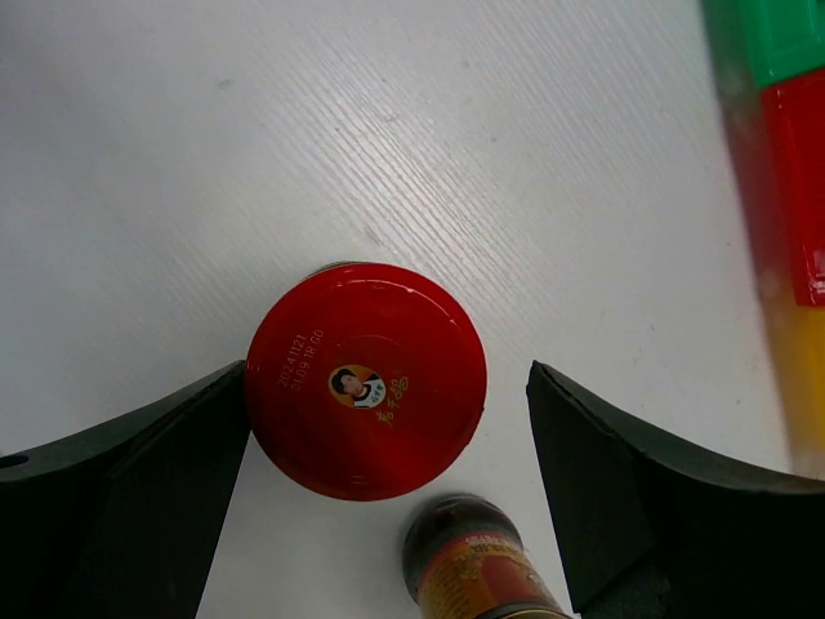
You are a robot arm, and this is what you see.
the red-lidded jar seen at (x=368, y=370) width, estimated:
6 cm.
